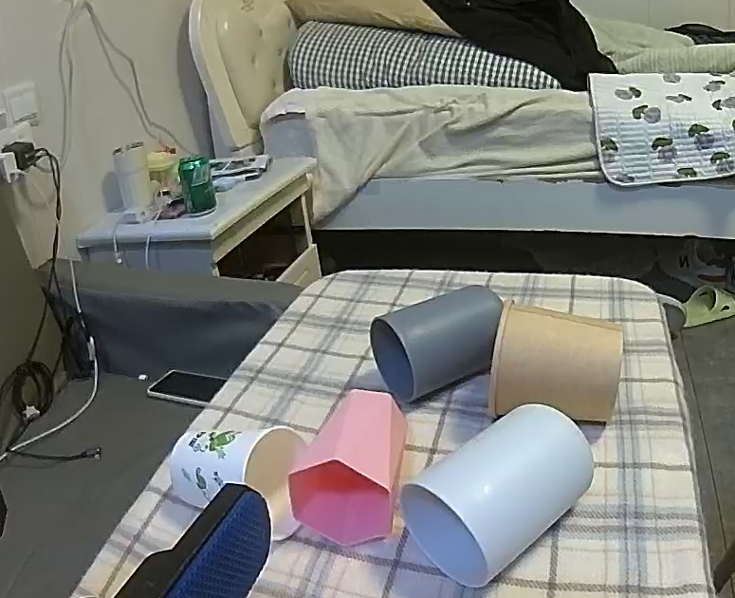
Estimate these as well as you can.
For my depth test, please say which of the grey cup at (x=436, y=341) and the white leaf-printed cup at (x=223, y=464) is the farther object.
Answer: grey cup
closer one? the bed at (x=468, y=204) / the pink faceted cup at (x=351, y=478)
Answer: pink faceted cup
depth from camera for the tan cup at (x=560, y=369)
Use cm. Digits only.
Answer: 37.8
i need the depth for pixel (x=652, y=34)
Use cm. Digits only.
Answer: 187.2
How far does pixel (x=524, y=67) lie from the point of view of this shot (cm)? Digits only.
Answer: 141.7
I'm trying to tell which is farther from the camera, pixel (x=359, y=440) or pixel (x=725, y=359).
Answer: pixel (x=725, y=359)
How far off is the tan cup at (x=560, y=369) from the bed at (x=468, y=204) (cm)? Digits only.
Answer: 110.0
